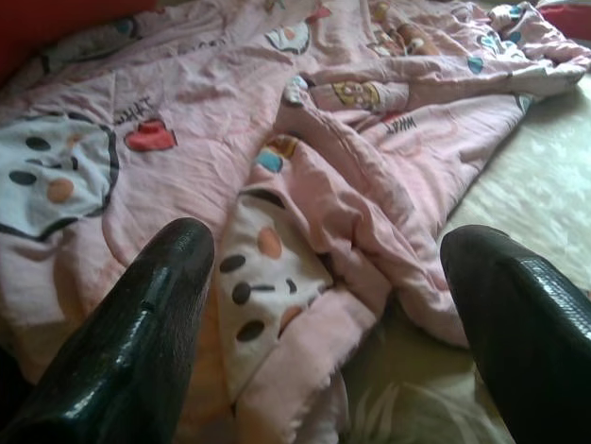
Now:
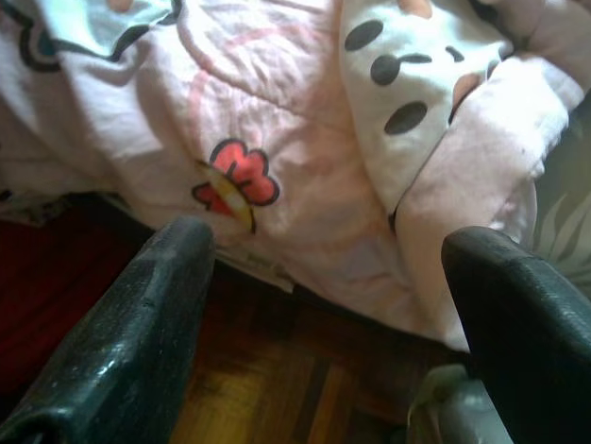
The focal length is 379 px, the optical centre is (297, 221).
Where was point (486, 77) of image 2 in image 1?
[307, 307]
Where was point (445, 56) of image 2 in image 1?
[284, 286]
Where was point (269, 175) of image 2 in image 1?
hidden
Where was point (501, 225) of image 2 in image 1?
[299, 423]
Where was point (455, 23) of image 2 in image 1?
[297, 260]
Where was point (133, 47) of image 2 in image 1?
[60, 232]
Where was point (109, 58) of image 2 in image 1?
[36, 238]
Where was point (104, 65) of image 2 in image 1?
[29, 245]
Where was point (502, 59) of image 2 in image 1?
[321, 292]
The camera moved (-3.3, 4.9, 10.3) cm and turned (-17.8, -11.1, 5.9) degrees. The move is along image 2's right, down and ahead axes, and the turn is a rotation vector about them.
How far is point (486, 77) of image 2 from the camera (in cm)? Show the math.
In image 1: (307, 307)
Lens distortion: small
Without the rotation = (307, 307) rotated by (17.8, 11.1, -5.9) degrees = (384, 183)
Parallax in y = 183 − 77 = 106 px
Pixels from centre = 183 − 221 = -38 px
Depth = (focal length × move down − pixels from centre × move ahead) / parallax = (379 × 4.9 − (-38) × 10.3) / 106 = (1857.1 − (-391.4)) / 106 = 2248.5 / 106 = 21.2 cm
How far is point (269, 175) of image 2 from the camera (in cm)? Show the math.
In image 1: hidden, so can't triangulate
Depth by eye ≈ 27.0 cm
